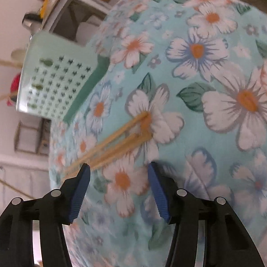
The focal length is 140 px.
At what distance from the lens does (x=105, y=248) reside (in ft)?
0.409

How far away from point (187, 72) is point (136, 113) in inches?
2.49

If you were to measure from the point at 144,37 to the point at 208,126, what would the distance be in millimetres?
144

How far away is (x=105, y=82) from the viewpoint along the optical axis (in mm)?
184

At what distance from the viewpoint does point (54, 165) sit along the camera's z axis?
0.308 meters

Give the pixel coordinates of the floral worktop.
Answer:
[216, 142]

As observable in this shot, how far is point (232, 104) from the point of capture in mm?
77

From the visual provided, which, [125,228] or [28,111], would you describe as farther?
[28,111]

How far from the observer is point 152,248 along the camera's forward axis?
87 mm

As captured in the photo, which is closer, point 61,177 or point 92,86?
point 92,86

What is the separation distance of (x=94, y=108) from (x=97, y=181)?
0.336 feet

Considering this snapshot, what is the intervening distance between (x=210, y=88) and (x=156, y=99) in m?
0.050

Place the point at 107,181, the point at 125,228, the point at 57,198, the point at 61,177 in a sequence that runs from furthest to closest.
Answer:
the point at 61,177 > the point at 107,181 > the point at 125,228 > the point at 57,198

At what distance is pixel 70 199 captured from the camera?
69 millimetres

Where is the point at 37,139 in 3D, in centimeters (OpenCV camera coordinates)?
(-112.4, 6.5, 133.9)

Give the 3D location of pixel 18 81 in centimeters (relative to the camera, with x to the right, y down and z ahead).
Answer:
(-99.8, -47.0, 83.4)

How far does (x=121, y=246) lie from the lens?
0.356 ft

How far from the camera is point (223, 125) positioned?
0.080 metres
